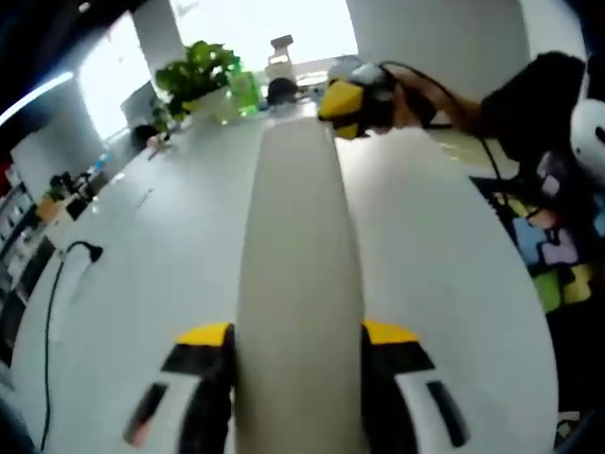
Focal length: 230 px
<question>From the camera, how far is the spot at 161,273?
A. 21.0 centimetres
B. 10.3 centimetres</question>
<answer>A</answer>
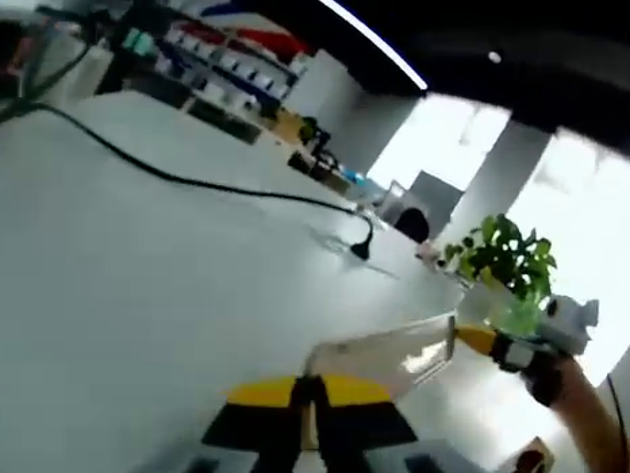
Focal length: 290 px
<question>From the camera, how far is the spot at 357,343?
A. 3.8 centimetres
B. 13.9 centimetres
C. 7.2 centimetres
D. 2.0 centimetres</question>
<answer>B</answer>
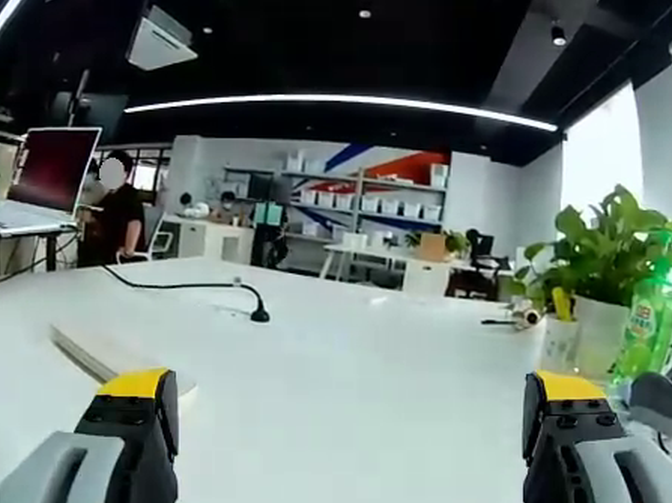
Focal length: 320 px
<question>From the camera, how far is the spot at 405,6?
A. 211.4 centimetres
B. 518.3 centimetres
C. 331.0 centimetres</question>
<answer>A</answer>
